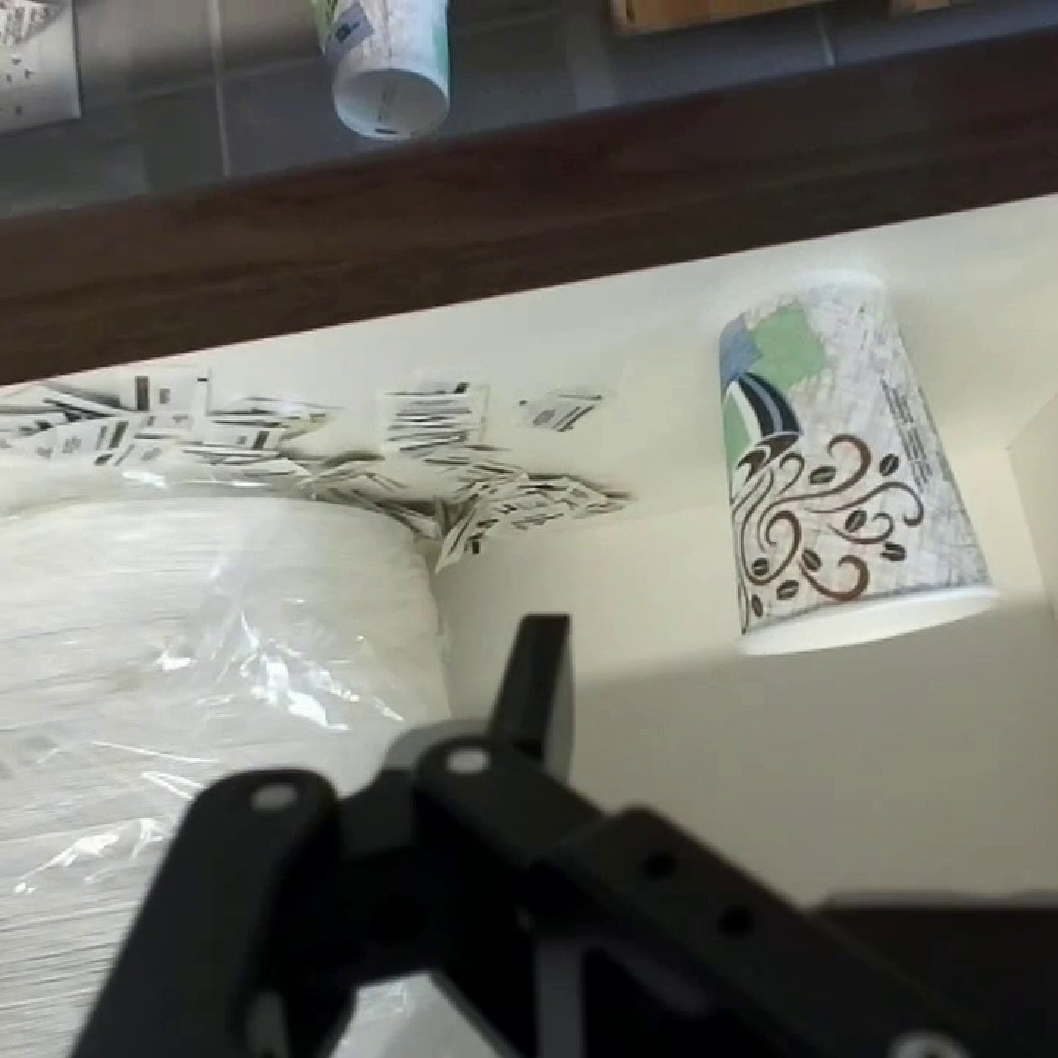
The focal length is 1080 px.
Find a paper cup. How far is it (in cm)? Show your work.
Location: (853, 526)
Endpoints: (730, 493), (936, 434)
Span in pixels = sqrt((936 - 730)^2 + (493 - 434)^2) = 214 px
Real span ≈ 6.7 cm
Distance from the camera = focal length * real span / span in pixels = 1080 * 6.7 / 214 = 33.8 cm
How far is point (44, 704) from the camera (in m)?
0.38
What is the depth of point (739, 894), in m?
0.09
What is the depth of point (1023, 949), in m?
0.09
